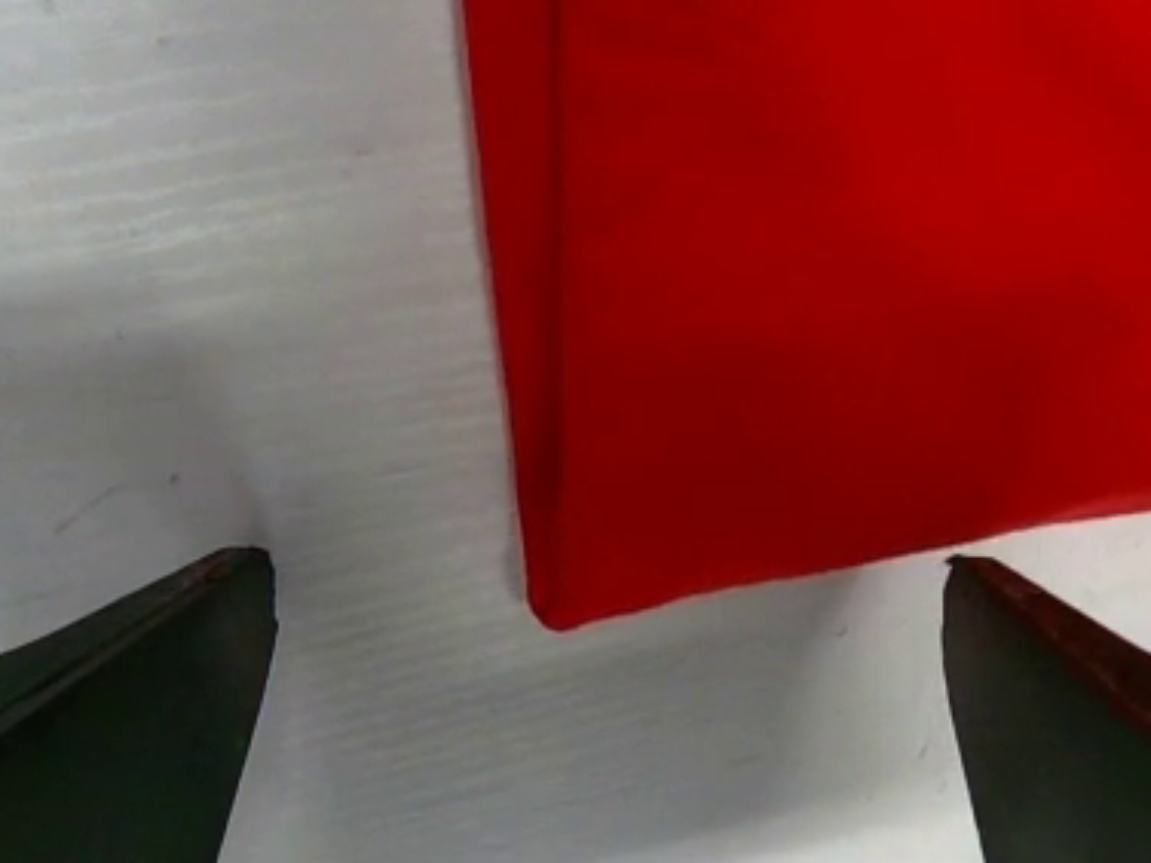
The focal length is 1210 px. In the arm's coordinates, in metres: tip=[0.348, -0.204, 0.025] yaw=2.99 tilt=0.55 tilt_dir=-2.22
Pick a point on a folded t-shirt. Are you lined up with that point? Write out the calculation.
Folded t-shirt: at (1066, 99)
Going straight down, the gripper lands at: (581, 542)
Offset right in the image ~ 0.063 m
Offset up in the image ~ 0.055 m
Image right, in the arm's axes = (cos(yaw), sin(yaw)) = (cos(2.99), sin(2.99)) = (-0.989, 0.151)
Image up, in the arm's axes = (-sin(yaw), cos(yaw)) = (-0.151, -0.989)
Move = offset right * image right + offset up * image up = 0.063 * (-0.989, 0.151) + 0.055 * (-0.151, -0.989) = (-0.071, -0.045) m
New position = tip + move = (0.348, -0.204) + (-0.071, -0.045) = (0.277, -0.249) m
Length of the move = sqrt((-0.071)**2 + (-0.045)**2) = 0.084 m
Lined up (within 0.02 m)? 0.084 >= 0.02, so no
